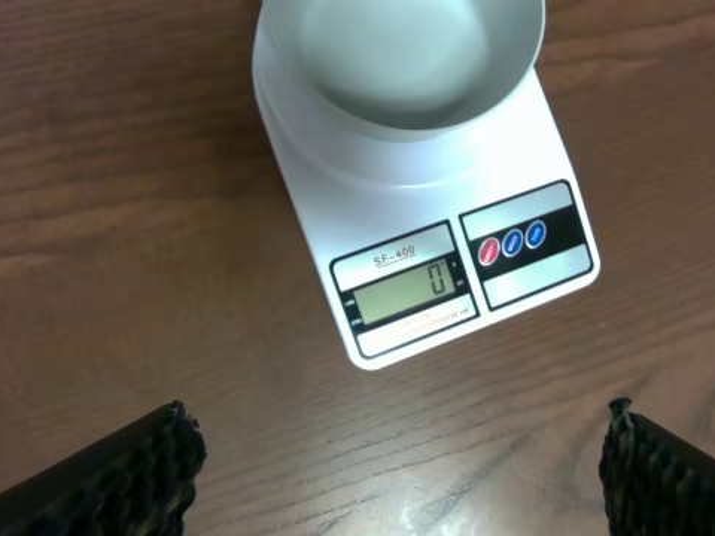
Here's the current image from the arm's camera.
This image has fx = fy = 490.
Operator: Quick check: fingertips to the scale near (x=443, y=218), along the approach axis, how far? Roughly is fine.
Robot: 17 centimetres.
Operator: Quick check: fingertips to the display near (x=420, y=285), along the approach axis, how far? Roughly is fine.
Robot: 16 centimetres.
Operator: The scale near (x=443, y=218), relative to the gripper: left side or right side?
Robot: Right.
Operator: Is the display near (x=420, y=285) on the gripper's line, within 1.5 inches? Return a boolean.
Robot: False
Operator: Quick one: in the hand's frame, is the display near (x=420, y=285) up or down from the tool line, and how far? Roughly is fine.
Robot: Down 5 centimetres.
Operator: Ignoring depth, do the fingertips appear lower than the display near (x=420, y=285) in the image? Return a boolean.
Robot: True.
